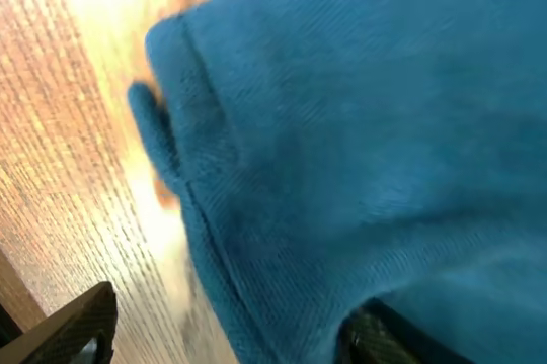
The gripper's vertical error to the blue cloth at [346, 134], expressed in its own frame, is 48 millimetres up.
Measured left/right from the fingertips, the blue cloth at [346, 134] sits 29 millimetres to the right.
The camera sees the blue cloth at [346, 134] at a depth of 78 millimetres.
